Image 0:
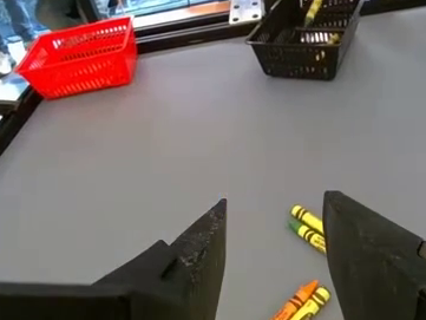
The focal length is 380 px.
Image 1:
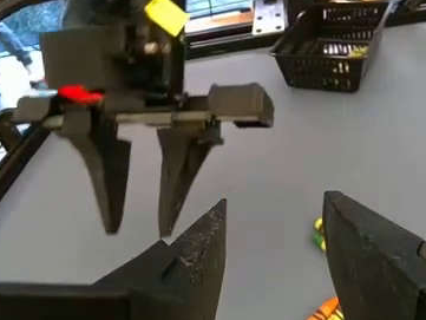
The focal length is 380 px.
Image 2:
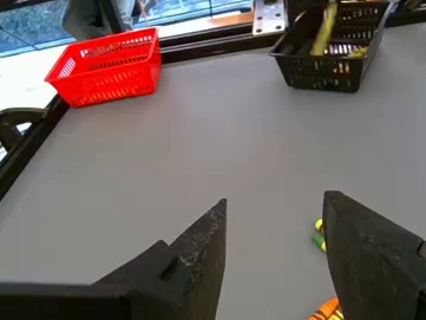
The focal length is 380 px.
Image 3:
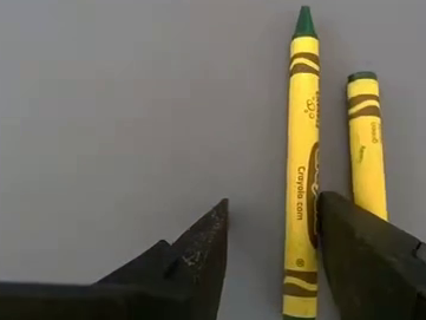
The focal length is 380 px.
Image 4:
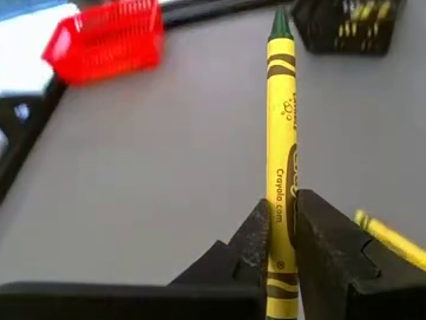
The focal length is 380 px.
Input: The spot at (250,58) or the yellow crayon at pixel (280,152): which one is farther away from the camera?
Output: The spot at (250,58)
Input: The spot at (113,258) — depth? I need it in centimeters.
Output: 30.7 centimetres
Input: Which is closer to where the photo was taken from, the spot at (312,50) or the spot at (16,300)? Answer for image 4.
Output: The spot at (16,300)
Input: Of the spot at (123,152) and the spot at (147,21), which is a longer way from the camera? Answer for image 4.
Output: The spot at (147,21)
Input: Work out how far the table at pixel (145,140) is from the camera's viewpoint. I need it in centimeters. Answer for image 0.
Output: 42.3 centimetres
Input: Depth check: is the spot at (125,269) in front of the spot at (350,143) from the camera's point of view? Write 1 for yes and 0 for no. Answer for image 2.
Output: 1
